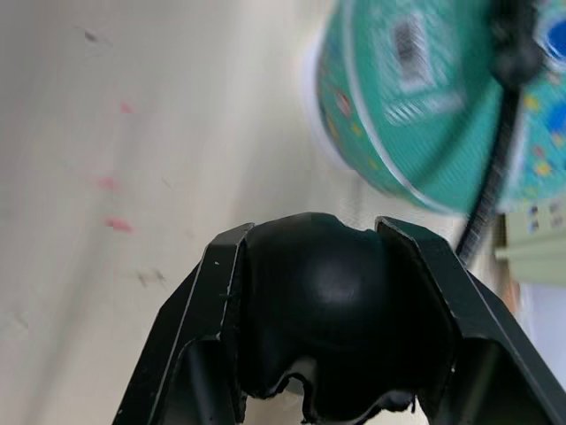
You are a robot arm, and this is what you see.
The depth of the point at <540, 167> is 163mm.
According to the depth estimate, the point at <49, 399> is 139mm from the camera.
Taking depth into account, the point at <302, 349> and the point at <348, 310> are 12mm apart.
